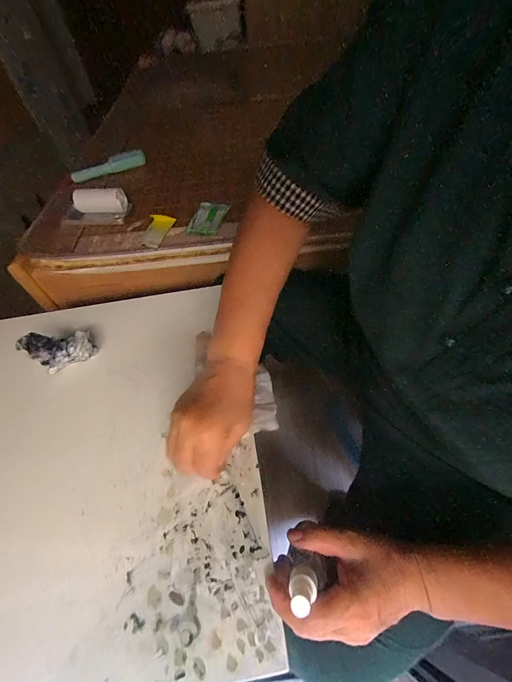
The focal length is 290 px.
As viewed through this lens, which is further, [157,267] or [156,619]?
[157,267]

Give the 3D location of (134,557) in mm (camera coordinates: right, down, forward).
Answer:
(-115, 204, 274)

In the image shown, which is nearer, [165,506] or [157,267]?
[165,506]

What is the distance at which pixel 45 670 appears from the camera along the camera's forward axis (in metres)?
0.235

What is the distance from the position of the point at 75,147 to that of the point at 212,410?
0.605m

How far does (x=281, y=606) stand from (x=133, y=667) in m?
0.129

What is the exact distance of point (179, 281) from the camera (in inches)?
24.21

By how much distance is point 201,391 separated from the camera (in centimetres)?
28.3

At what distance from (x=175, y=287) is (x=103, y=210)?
21.8 cm

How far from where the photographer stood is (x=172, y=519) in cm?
28.9

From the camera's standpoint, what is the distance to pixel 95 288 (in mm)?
612

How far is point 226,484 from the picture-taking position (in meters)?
0.305

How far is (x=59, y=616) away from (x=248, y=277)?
35.2 centimetres

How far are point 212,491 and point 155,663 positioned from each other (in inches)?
5.02

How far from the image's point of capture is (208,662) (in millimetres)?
230

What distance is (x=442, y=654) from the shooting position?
35.9cm

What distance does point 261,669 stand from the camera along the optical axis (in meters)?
0.224

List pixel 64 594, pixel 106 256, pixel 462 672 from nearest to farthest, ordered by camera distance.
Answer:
1. pixel 64 594
2. pixel 462 672
3. pixel 106 256

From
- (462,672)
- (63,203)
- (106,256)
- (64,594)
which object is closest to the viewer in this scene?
(64,594)

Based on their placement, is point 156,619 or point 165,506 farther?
point 165,506

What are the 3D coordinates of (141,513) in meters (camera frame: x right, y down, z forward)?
(-0.117, 0.175, 0.296)

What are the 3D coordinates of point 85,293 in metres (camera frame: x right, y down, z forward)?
(-0.364, -0.102, 0.620)
